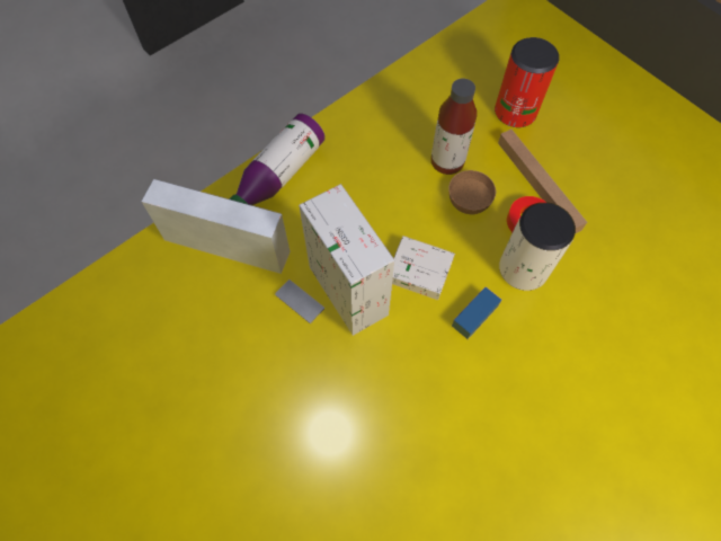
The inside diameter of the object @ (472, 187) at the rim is 65 millimetres.
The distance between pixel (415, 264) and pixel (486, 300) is 103 millimetres.
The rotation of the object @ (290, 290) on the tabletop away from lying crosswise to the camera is 40°.
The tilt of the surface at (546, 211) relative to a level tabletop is 0°.
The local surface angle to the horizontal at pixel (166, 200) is 0°.
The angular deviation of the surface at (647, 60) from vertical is 0°.
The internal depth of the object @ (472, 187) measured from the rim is 16 millimetres.
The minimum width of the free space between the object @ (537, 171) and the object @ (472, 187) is 55 millimetres.
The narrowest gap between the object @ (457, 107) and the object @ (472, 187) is 11 millimetres.
